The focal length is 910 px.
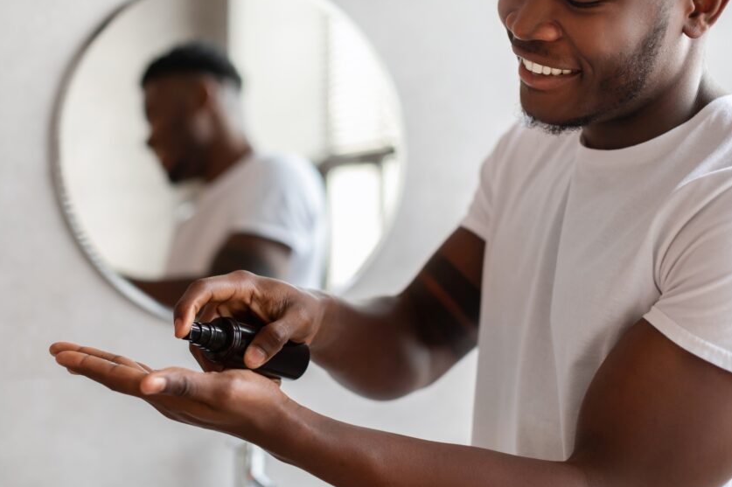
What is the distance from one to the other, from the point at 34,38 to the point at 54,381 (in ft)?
1.83

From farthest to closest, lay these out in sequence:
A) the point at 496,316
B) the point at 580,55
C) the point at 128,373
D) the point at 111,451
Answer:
the point at 111,451, the point at 496,316, the point at 580,55, the point at 128,373

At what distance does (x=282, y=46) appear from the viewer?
1.60 m

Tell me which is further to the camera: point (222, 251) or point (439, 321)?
point (222, 251)

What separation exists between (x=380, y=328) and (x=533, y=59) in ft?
1.27

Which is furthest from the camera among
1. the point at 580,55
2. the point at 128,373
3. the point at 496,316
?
the point at 496,316

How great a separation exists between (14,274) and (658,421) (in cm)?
107

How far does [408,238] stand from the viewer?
172 cm

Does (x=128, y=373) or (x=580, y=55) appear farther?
(x=580, y=55)

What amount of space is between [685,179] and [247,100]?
35.0 inches

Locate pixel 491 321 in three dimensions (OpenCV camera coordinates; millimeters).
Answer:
(156, 97, 1141)

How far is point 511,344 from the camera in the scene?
43.7 inches

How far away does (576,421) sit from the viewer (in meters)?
0.93

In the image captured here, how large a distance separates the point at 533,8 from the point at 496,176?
338mm

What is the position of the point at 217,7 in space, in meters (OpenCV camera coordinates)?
(-0.25, -0.40, 1.56)

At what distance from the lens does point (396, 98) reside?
1678mm

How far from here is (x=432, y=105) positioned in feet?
5.63

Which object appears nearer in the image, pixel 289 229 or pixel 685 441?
pixel 685 441

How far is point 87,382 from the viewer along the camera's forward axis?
1517mm

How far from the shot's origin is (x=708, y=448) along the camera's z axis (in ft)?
2.56

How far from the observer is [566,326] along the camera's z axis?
988 mm

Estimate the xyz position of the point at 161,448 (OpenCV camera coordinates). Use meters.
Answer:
(-0.35, 0.35, 1.57)

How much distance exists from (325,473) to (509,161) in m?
0.58
